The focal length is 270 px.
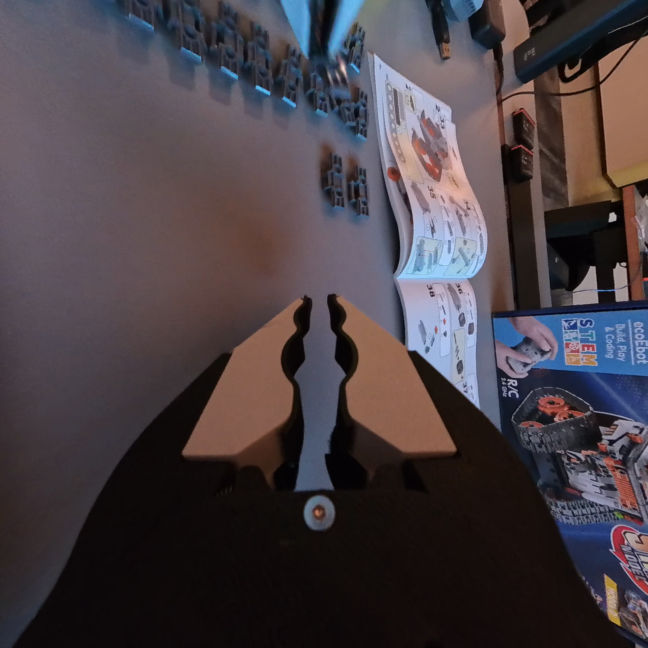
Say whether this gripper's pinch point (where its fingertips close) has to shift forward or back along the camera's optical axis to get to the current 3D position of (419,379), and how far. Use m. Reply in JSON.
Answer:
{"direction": "back", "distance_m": 0.068}

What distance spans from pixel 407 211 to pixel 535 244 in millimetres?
369

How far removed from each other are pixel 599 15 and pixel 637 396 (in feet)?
1.608

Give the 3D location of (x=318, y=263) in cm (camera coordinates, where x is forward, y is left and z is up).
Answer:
(18.1, 0.4, 4.0)

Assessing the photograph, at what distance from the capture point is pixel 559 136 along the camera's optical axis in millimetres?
3389

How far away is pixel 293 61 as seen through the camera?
0.552 feet

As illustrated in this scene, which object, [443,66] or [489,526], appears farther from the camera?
[443,66]

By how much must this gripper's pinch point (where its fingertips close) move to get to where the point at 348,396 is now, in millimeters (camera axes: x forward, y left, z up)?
(-74, -9, -34)

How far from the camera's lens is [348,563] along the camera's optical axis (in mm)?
44

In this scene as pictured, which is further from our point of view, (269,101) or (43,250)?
(269,101)

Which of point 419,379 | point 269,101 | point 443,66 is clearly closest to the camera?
point 419,379

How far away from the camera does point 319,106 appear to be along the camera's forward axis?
0.179 m

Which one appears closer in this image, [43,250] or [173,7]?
[43,250]

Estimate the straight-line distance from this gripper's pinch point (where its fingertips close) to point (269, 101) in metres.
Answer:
0.126

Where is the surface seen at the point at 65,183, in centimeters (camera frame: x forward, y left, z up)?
(10.8, 10.2, 5.6)

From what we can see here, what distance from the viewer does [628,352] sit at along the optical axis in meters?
0.247

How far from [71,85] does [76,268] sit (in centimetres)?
7.4

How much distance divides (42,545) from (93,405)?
50 millimetres

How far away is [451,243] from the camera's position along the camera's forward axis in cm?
24.2

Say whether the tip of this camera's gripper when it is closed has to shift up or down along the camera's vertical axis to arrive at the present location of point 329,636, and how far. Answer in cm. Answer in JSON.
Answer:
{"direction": "down", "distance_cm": 5.6}

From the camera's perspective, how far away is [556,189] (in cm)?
320.0

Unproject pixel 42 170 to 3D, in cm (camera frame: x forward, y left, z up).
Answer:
(10.4, 10.7, 5.9)

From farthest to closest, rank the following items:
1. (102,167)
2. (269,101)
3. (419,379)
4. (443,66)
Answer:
(443,66)
(269,101)
(102,167)
(419,379)

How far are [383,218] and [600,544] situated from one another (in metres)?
0.384

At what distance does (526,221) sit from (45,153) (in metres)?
0.551

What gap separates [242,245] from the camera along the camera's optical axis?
150mm

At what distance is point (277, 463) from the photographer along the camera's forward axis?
0.245 ft
